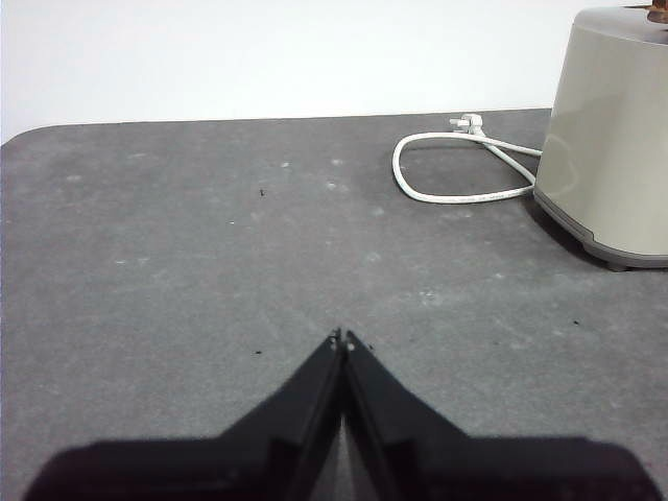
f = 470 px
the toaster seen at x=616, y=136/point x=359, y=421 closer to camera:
point x=359, y=421
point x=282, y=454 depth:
6 cm
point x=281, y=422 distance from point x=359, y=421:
2 cm
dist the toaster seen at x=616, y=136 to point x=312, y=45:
49 cm
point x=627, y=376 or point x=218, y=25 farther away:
point x=218, y=25
